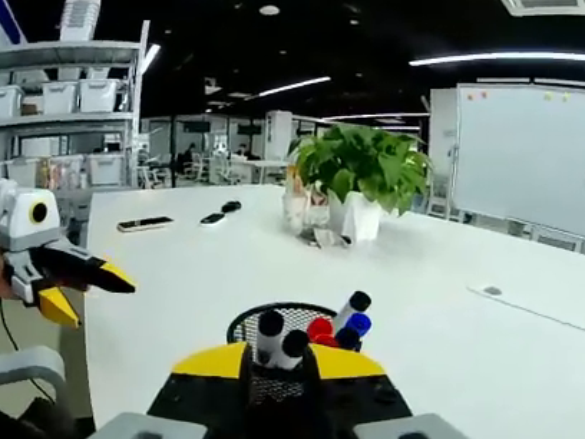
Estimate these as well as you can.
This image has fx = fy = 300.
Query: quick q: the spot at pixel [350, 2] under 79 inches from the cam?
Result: no
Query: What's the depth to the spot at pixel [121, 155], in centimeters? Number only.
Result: 207.4
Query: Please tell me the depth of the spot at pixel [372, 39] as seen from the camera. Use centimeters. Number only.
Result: 343.8
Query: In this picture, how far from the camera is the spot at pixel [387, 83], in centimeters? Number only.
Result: 487.8
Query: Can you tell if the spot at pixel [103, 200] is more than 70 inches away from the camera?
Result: no
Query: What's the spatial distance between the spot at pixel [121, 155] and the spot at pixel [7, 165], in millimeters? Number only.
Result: 994
